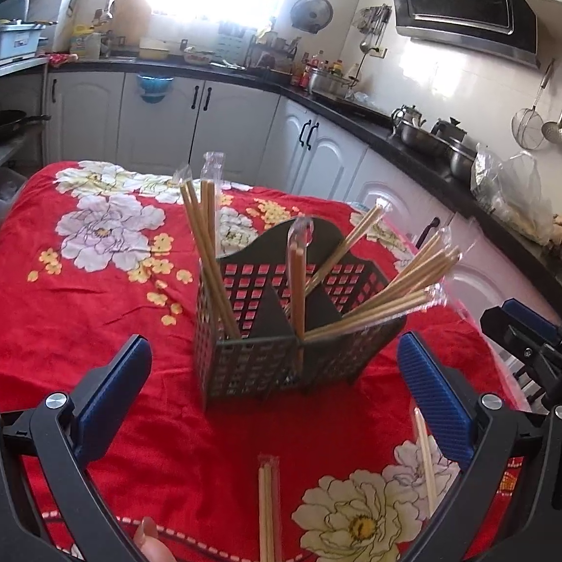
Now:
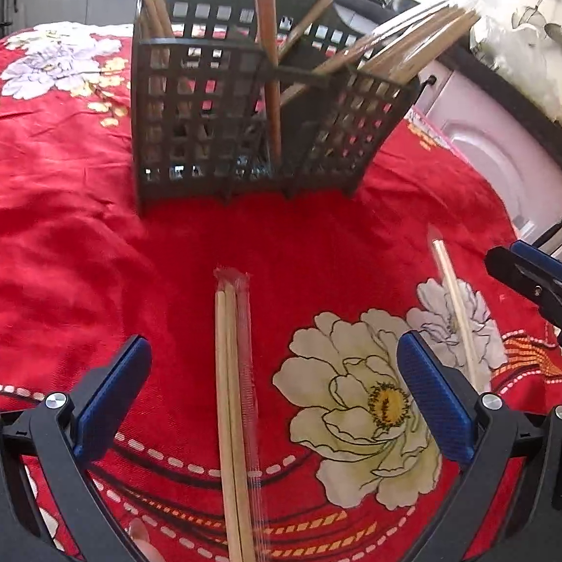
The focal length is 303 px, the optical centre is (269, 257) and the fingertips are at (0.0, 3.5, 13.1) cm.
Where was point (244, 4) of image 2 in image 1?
[279, 262]
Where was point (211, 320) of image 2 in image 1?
[256, 485]
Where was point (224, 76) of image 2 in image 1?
[268, 352]
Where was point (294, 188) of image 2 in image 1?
[310, 388]
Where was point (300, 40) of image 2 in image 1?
[320, 283]
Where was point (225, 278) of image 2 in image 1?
[264, 460]
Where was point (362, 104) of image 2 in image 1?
[361, 341]
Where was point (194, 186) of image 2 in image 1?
[242, 395]
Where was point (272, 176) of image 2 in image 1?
[296, 384]
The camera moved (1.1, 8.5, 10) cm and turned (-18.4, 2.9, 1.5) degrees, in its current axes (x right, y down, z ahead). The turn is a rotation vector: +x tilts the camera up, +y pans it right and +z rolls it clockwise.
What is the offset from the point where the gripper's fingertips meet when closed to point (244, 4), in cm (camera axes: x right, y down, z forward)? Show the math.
Match in image 1: (279, 262)
Lens distortion: too large to triangulate
Estimated depth ≈ 14.4 cm
Right of the camera ≈ -1.6 cm
Down from the camera ≈ -16.3 cm
Offset = (right, down, depth) − fingertips = (-1.6, -16.3, 14.4) − (0.0, 3.5, 13.1) = (-1.6, -19.8, 1.3) cm
Is that point where the fingertips would close? no
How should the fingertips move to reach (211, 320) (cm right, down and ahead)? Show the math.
Match in image 1: (256, 485)
Lens distortion: too large to triangulate
Estimated depth ≈ 14.5 cm
Right of the camera ≈ -2.9 cm
Down from the camera ≈ 3.1 cm
Offset = (right, down, depth) − fingertips = (-2.9, 3.1, 14.5) − (0.0, 3.5, 13.1) = (-2.9, -0.4, 1.4) cm
Is that point where the fingertips would close? no
